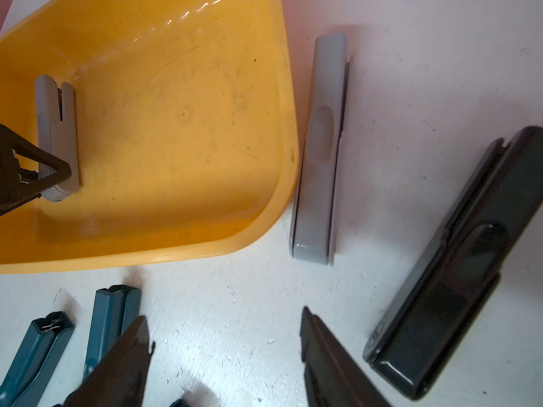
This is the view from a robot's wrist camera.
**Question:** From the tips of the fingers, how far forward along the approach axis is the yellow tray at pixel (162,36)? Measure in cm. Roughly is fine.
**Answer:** 27 centimetres

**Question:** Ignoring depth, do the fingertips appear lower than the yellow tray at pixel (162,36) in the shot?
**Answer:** yes

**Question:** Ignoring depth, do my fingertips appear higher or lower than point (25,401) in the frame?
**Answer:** higher

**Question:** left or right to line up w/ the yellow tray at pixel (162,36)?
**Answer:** left

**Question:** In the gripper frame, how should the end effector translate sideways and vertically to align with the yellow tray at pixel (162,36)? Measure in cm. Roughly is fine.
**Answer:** 8 centimetres to the left, 9 centimetres up

